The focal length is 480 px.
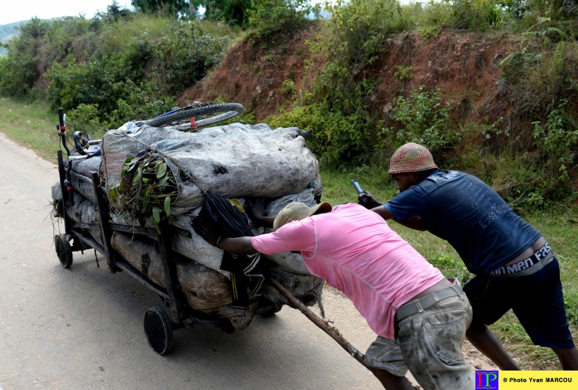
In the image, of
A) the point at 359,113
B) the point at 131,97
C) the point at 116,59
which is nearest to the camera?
the point at 359,113

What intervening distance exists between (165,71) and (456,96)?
323 inches

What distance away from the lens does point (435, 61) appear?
7375mm

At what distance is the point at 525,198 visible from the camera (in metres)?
5.61

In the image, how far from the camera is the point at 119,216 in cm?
336

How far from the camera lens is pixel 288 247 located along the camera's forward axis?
2420mm

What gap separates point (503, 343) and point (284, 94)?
719cm

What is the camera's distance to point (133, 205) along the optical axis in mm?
3084

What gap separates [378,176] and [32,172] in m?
5.90

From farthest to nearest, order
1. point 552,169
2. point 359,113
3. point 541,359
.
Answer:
1. point 359,113
2. point 552,169
3. point 541,359

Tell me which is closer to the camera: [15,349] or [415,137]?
[15,349]

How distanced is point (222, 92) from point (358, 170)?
5019mm

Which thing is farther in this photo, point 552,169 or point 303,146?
point 552,169

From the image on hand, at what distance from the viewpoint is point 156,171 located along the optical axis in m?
2.99

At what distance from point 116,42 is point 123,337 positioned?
550 inches

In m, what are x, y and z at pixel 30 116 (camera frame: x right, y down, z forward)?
(-7.82, -2.38, 14.60)

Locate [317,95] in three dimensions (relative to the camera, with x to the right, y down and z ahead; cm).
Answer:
(50, -175, 846)

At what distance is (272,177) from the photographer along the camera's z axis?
323 centimetres

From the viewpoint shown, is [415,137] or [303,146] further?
[415,137]

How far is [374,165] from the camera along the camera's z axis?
23.9ft

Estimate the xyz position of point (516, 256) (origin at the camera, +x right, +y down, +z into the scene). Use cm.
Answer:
(126, 34, 267)

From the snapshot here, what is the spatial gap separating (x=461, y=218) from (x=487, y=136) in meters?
4.09

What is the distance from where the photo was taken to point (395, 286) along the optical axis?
7.28ft
